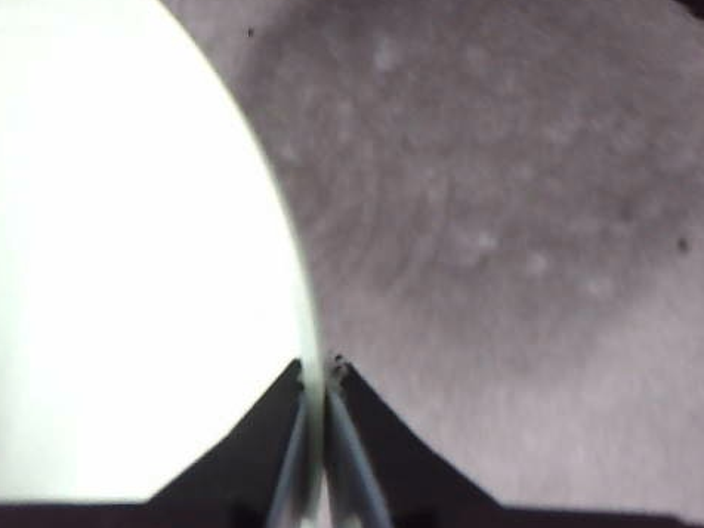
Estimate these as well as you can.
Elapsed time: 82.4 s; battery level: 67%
[request] how far apart the surface at (642, 138) and the surface at (3, 324)
Give it in cm. A rough figure will do. Number only.
[reply] 24
[request] What depth would a depth sensor at the camera report for the surface at (510, 434) in cm? A rough figure will do. Number only.
[reply] 29
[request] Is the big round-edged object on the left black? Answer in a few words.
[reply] No, it's white or very pale.
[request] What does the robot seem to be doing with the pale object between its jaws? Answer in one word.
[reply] Grasping
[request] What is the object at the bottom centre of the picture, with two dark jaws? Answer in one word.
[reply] Gripper
[request] What depth would a depth sensor at the camera report for the pale green plate at (49, 235) in cm? A rough figure will do. Number only.
[reply] 18
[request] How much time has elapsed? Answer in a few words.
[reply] 82.4 seconds
